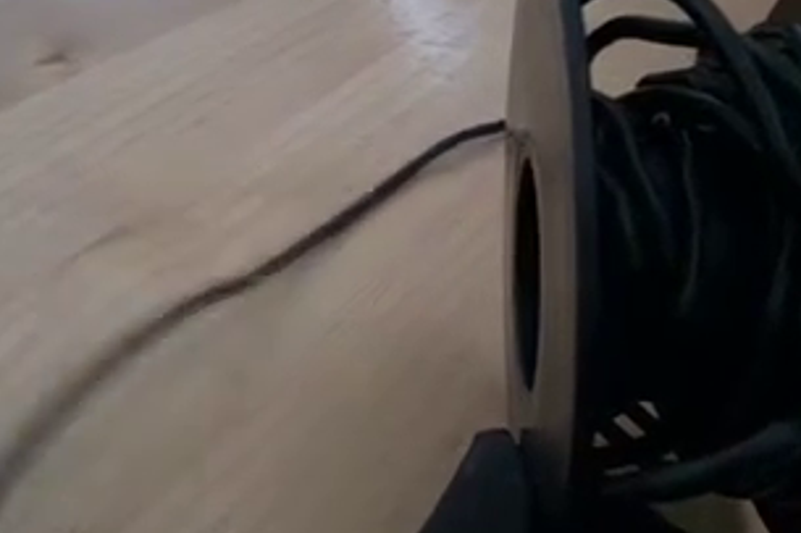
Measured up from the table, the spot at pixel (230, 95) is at 0.0 inches.
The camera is 3.9 inches above the table.
